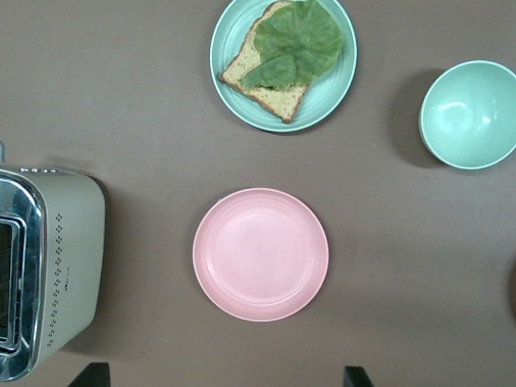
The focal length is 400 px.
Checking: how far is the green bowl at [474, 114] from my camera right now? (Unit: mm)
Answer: Measured from the camera, the green bowl at [474, 114] is 537 mm away.
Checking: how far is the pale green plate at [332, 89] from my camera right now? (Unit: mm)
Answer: Measured from the camera, the pale green plate at [332, 89] is 548 mm away.
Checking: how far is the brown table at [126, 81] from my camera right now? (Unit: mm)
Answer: Measured from the camera, the brown table at [126, 81] is 570 mm away.
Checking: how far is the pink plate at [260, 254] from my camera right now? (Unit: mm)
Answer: Measured from the camera, the pink plate at [260, 254] is 597 mm away.
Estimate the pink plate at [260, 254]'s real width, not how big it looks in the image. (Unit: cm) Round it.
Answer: Measured across, the pink plate at [260, 254] comes to 20 cm.
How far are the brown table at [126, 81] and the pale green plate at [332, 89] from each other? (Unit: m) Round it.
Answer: The distance separating the brown table at [126, 81] and the pale green plate at [332, 89] is roughly 0.30 m.
